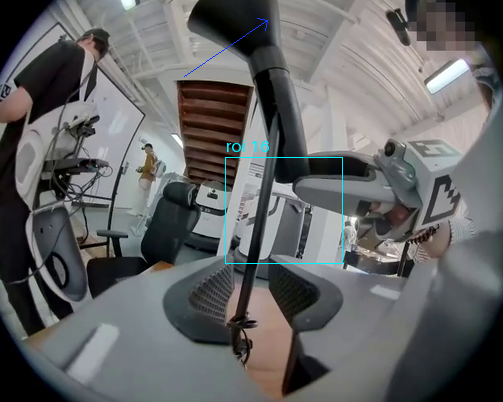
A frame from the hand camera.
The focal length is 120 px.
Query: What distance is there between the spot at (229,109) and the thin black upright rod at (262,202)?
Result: 226 centimetres
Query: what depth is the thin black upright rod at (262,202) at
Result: 11 centimetres
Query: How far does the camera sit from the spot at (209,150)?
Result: 238 centimetres
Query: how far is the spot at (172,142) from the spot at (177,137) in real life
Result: 70 centimetres
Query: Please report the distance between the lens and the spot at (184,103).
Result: 166 centimetres
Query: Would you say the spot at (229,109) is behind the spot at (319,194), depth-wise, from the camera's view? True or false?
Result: true
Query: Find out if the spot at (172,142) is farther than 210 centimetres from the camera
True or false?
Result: true
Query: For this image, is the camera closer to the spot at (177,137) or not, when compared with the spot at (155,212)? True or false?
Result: false
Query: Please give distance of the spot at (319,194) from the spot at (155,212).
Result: 118 centimetres
